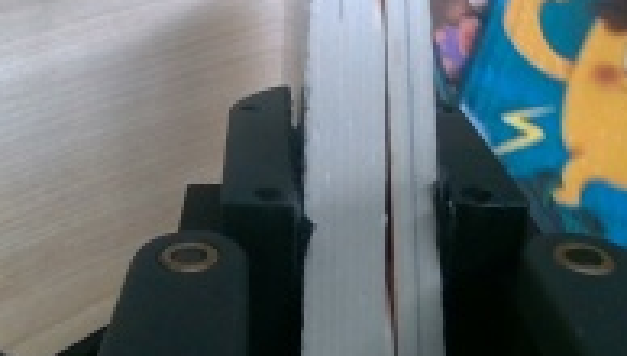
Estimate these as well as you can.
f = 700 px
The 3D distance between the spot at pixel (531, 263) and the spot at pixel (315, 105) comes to 3.2 centimeters.
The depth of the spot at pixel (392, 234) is 8.8 centimeters.
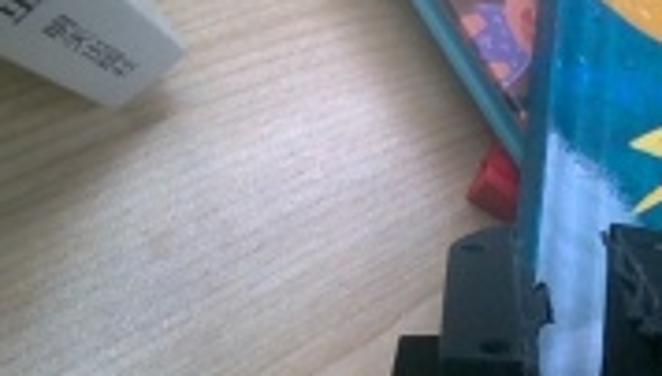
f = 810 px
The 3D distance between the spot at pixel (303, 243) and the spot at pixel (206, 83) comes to 3.3 centimeters.
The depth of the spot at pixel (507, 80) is 14.1 centimeters.
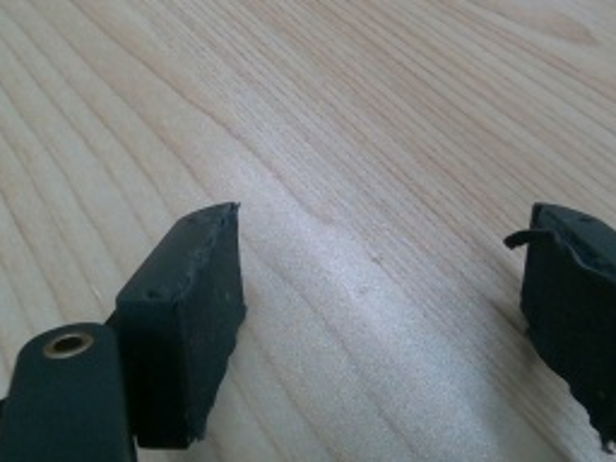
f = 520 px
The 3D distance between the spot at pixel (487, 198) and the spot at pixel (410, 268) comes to 2.6 centimeters.
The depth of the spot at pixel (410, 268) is 11.1 centimeters.
